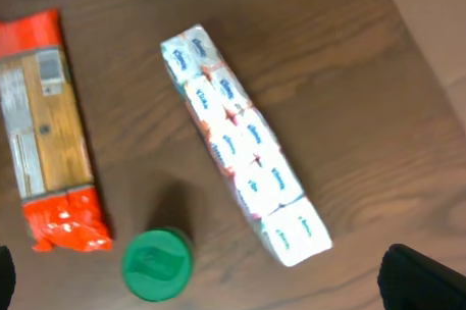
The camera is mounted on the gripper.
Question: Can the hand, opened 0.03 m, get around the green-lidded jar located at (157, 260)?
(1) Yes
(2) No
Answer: (2) No

